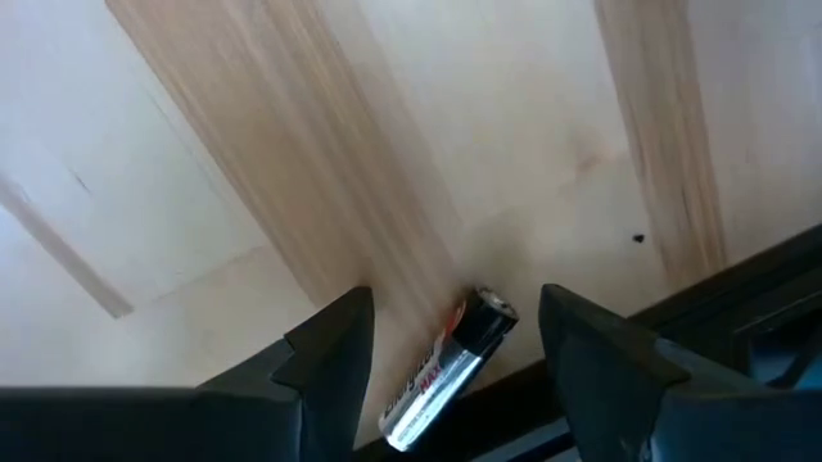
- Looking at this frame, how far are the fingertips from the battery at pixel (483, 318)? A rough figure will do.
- roughly 14 millimeters
